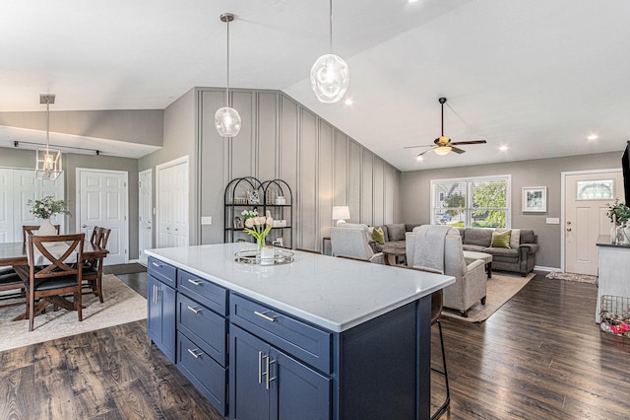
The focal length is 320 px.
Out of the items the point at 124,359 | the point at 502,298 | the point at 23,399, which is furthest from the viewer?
the point at 502,298

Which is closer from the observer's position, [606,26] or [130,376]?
[130,376]

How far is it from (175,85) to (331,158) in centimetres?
318

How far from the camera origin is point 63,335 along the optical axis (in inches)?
124

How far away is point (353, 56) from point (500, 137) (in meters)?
3.32

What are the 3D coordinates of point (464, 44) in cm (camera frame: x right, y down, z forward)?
(180, -199, 388)

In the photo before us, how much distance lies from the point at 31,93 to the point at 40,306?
2.53 m

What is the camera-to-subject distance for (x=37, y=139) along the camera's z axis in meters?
5.14

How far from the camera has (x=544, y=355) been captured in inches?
109

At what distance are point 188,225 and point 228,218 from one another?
2.01 ft

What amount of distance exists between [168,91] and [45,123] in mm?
1784

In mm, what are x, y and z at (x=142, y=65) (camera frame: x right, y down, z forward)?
(-1971, -1645, 3658)

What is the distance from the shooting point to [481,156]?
6.92 m

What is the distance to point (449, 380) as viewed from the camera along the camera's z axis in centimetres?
238

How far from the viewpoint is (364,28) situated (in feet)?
11.9

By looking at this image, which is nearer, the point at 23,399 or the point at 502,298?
the point at 23,399

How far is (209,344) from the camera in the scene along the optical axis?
6.23 ft

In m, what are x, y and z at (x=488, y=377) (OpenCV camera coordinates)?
(1.31, 1.26, 2.42)

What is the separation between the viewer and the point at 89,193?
6523 mm

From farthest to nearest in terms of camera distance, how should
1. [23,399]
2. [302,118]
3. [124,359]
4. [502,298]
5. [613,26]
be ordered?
1. [302,118]
2. [502,298]
3. [613,26]
4. [124,359]
5. [23,399]

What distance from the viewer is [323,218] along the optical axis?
21.2 ft

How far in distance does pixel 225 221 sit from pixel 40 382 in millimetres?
3032
